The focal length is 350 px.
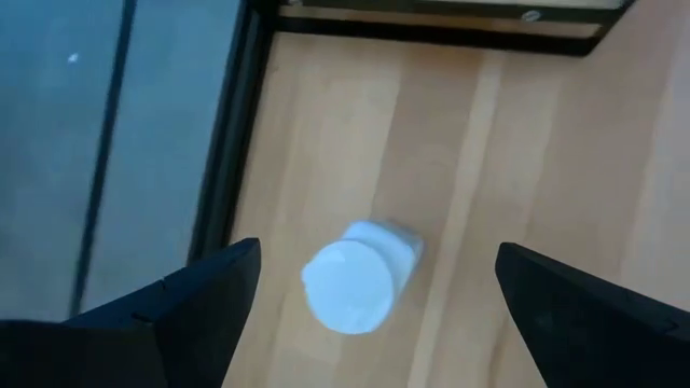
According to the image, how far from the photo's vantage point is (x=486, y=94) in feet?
0.68

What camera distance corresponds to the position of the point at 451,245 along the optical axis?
0.21m

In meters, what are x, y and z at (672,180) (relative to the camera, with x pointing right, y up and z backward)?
(0.168, 0.009, -0.179)

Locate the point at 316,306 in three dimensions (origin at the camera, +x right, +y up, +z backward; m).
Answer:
(-0.013, -0.046, -0.147)

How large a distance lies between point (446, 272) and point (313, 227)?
91 millimetres

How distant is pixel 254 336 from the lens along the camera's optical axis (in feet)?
0.81

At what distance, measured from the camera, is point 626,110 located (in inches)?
7.32

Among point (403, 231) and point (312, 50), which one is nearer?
point (403, 231)

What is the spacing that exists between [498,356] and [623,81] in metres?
0.17

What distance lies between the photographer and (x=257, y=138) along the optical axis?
25.2cm

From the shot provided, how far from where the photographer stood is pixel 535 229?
198mm

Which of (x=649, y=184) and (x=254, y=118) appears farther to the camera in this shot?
(x=254, y=118)

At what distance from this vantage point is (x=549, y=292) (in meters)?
0.08

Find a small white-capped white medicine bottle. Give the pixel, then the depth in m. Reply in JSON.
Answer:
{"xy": [356, 282], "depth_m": 0.142}

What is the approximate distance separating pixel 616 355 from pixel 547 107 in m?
0.17

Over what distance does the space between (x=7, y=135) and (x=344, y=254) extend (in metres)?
1.40

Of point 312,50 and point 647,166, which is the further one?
point 312,50

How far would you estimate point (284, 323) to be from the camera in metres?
0.24
